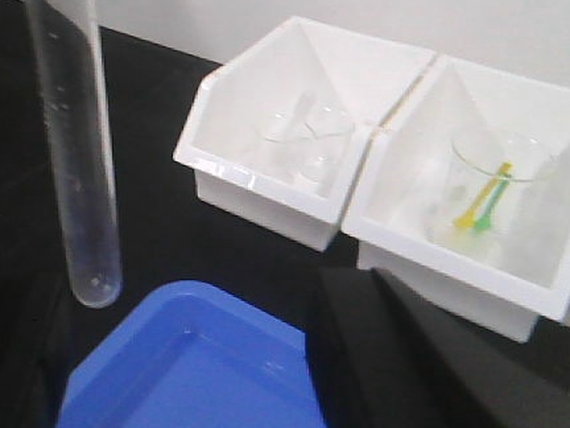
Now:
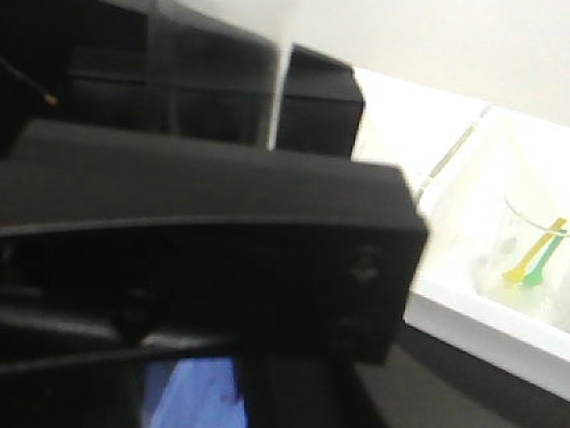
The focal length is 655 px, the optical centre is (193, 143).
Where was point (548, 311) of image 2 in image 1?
[497, 255]
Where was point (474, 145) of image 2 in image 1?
[423, 95]
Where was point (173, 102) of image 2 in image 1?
moved
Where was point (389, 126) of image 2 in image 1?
[341, 78]
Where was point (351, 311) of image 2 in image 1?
moved
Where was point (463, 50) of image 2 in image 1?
out of view
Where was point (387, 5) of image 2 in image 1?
out of view
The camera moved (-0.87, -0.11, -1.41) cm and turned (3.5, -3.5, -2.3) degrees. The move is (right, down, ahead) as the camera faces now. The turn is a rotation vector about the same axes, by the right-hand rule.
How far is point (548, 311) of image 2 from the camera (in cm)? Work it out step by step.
Match in image 1: (497, 255)
Lens distortion: small
Corrected for the turn = (497, 255) rotated by (-3.5, 3.5, 2.3) degrees = (546, 314)
Disparity in y = 314 − 311 = 3 px, too small to triangulate
Estimated depth ≈ 52.9 cm
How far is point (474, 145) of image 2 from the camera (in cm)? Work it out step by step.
Match in image 1: (423, 95)
Lens distortion: small
Corrected for the turn = (423, 95) rotated by (-3.5, 3.5, 2.3) degrees = (469, 145)
Disparity in x = 469 − 474 = -5 px, too small to triangulate
Estimated depth ≈ 61.5 cm
